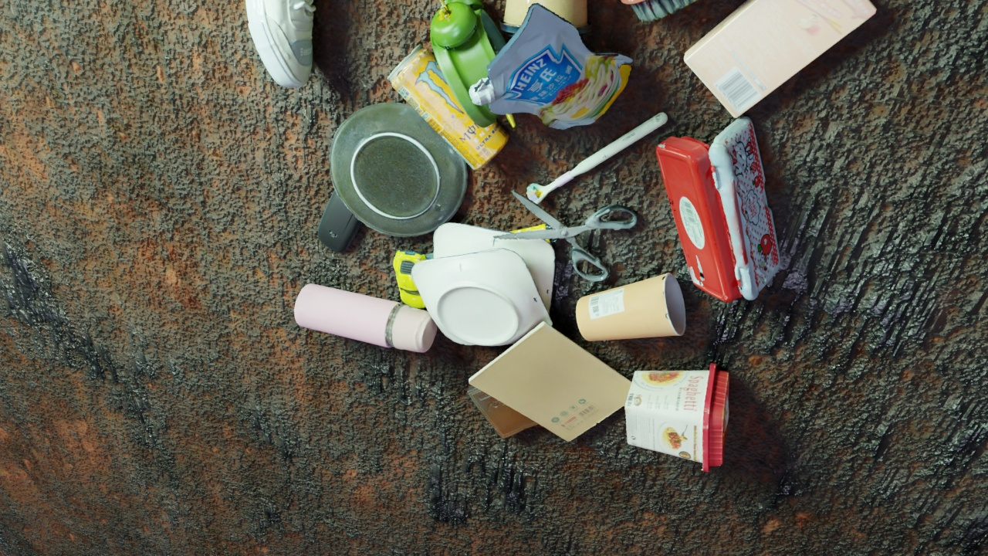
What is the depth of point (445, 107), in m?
0.780
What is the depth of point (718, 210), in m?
0.747
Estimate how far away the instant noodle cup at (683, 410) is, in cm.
94.0
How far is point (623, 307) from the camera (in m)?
0.855
